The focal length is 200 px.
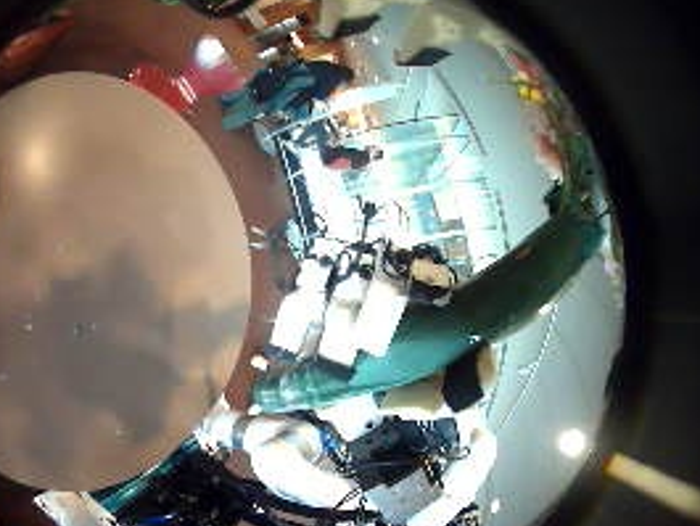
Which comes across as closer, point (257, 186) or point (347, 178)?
point (257, 186)

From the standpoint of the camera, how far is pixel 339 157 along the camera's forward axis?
8.779 feet

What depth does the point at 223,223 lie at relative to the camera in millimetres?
477

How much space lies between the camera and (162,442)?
5.91 inches

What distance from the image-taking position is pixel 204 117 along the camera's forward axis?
1.46 metres

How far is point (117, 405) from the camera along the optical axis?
10.4 cm

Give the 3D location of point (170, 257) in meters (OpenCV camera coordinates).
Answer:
(-0.357, -0.025, 0.293)

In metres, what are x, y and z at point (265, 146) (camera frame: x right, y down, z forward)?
(-1.129, -1.845, 2.664)

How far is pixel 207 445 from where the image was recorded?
0.29 m

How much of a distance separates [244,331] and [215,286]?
16.0cm

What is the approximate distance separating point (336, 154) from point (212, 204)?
8.531 feet

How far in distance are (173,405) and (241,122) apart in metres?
2.56

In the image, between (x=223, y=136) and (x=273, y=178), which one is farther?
(x=273, y=178)

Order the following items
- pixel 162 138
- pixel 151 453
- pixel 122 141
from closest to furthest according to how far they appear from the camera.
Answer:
pixel 151 453
pixel 122 141
pixel 162 138

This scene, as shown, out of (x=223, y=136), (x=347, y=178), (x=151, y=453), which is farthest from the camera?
(x=347, y=178)

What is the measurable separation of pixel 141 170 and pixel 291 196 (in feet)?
10.52

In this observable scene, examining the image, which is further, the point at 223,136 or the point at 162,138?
the point at 223,136

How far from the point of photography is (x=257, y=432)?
0.29 meters

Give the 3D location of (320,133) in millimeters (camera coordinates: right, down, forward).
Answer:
(-288, -1975, 2794)

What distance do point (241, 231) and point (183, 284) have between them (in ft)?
0.92

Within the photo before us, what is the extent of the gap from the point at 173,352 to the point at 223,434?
24.3 cm

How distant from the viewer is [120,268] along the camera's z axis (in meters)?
0.18

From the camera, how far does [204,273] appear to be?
38.0 cm
